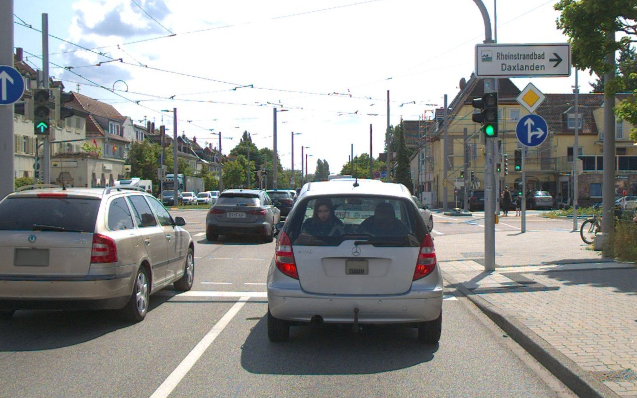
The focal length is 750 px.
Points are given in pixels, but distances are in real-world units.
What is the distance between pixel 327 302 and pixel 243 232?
14.3 meters

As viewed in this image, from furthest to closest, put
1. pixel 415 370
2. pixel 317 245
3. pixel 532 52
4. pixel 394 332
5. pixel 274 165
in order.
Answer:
pixel 274 165 > pixel 532 52 > pixel 394 332 > pixel 317 245 > pixel 415 370

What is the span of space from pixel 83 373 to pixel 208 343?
45.6 inches

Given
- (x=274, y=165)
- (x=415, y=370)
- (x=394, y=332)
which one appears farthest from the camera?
(x=274, y=165)

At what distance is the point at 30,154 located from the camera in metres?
73.5

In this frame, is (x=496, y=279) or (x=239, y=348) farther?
(x=496, y=279)

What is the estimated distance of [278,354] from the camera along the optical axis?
680cm

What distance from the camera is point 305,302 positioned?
6.77m

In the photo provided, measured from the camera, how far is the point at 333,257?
6.85m

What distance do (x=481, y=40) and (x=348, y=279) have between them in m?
8.55

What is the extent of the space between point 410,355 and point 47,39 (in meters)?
10.3

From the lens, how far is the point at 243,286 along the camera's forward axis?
11450 mm

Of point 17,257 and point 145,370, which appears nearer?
point 145,370

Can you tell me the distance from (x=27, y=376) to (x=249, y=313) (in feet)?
11.1

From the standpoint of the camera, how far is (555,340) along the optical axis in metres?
6.94

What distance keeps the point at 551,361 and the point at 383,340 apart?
161 centimetres

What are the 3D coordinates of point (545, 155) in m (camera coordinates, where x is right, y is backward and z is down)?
(20.32, -65.75, -3.71)

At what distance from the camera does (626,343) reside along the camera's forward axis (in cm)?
666

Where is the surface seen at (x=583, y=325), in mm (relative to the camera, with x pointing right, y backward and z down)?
(2717, -7543, 1237)

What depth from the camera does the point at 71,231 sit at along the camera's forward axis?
7.23m

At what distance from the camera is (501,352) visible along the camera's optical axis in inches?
271

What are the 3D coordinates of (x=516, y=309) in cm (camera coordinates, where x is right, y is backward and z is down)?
(235, -876, 125)

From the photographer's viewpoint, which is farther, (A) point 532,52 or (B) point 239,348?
(A) point 532,52
